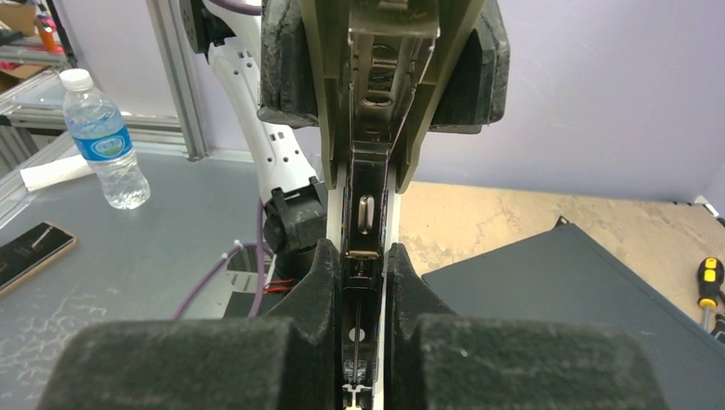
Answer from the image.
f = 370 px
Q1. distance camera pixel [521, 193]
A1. 72.3 centimetres

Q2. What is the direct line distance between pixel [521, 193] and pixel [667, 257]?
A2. 25.4 centimetres

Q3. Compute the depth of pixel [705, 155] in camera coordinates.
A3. 71.6 centimetres

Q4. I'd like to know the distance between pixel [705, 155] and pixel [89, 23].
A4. 118.6 centimetres

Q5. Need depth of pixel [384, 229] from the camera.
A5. 12.5 centimetres

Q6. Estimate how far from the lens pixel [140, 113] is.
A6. 77.3 centimetres

